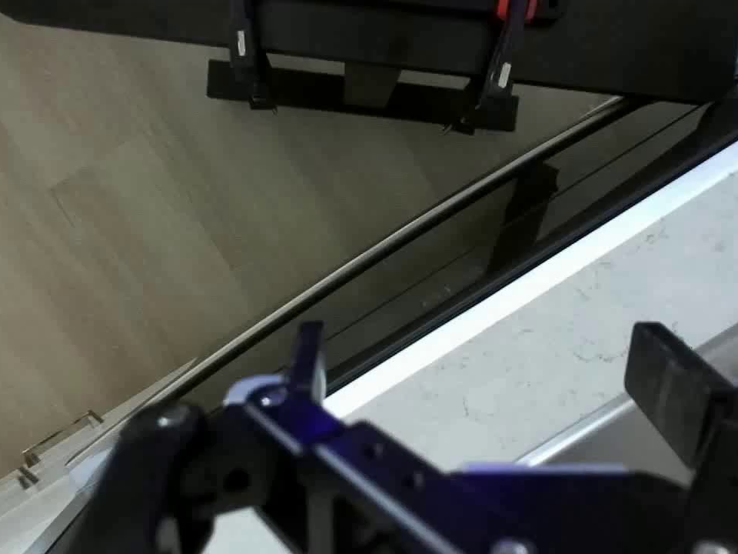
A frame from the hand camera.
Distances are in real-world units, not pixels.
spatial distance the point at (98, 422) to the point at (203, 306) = 13 inches
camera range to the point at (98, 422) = 38 inches
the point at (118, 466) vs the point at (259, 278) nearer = The point at (118, 466)
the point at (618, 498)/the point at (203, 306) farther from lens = The point at (203, 306)
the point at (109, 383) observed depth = 49 inches
